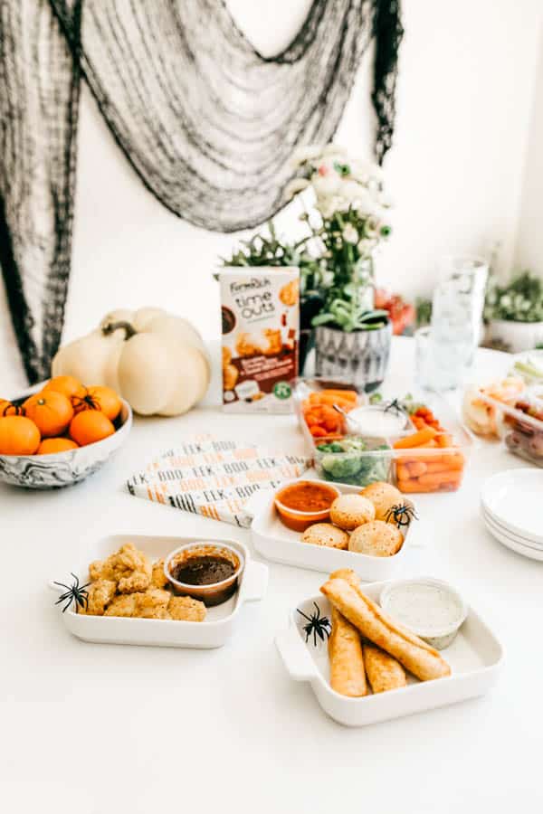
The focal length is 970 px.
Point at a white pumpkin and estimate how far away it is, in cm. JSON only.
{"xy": [141, 360], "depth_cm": 117.0}
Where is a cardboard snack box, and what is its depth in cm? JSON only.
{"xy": [259, 338], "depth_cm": 121.4}
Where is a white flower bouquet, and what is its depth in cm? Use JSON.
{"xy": [341, 232], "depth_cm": 123.2}
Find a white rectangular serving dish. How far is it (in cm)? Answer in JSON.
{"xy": [405, 700], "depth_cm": 78.2}
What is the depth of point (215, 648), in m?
0.851
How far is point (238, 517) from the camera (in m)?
0.997
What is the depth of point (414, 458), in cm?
103.8
